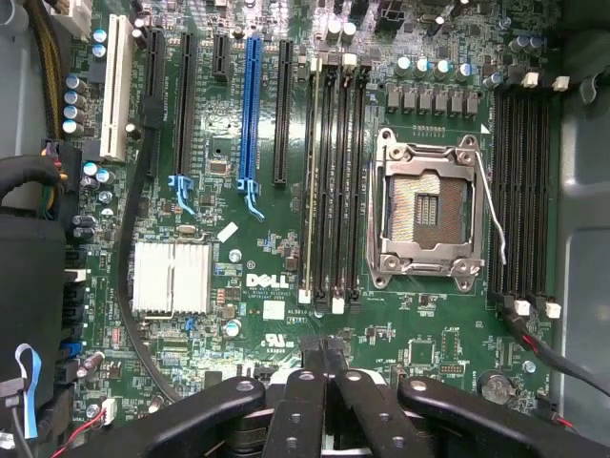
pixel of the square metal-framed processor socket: 425,210
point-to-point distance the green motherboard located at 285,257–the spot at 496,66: 19 centimetres
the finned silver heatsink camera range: 23 centimetres
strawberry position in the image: no strawberry in this image
